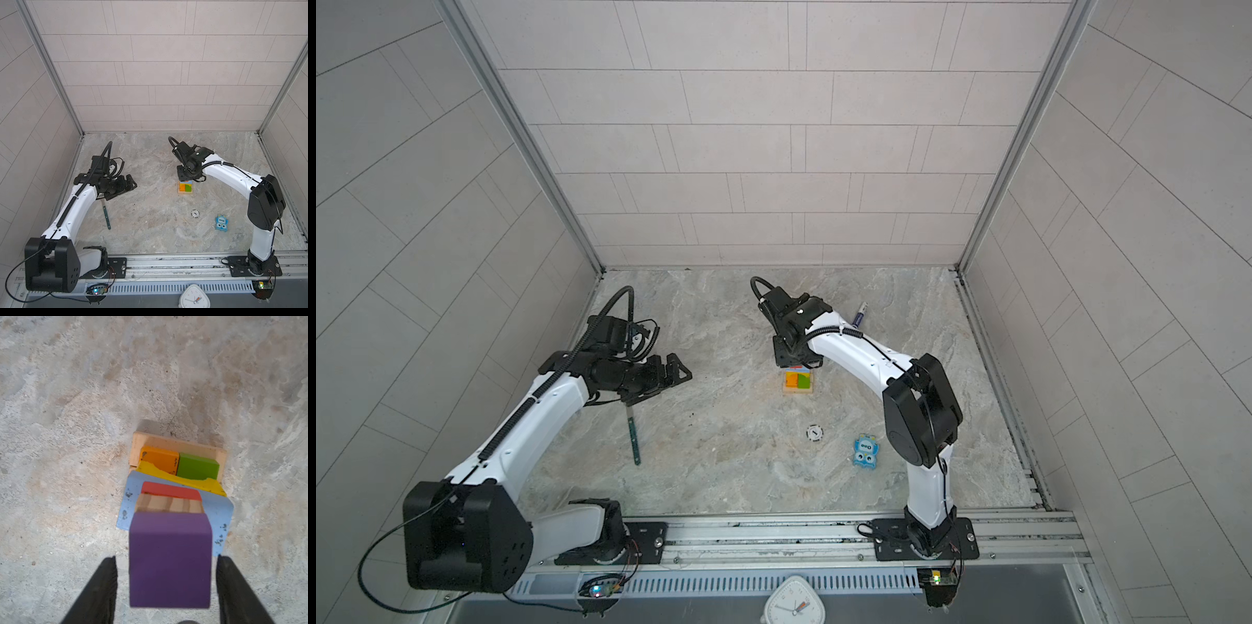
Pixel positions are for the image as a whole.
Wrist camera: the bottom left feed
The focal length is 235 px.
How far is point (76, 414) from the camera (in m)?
0.196
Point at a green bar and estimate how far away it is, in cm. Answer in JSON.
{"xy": [197, 466], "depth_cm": 17.1}
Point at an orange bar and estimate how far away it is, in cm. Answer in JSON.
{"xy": [159, 459], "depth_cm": 17.0}
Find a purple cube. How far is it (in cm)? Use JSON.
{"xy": [170, 573], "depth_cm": 8.5}
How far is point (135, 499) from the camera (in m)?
0.128
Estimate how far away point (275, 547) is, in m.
0.210
